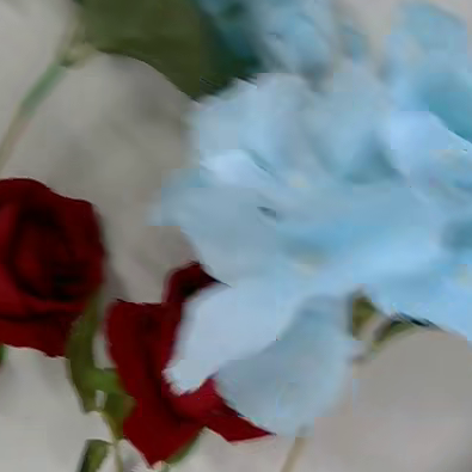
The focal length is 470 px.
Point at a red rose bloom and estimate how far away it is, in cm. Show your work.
Position in the image: (32, 262)
Edge pixels: (37, 182), (37, 348)
Size in the image = 348 - 182 = 166 px
True size ~ 7.7 cm
Distance = focal length * true size / size in the image = 470 * 7.7 / 166 = 21.8 cm
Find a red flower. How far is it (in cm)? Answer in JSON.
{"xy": [140, 344], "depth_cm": 18.1}
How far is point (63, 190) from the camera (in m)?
0.25
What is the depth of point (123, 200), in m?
0.24
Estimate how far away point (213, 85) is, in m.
0.18
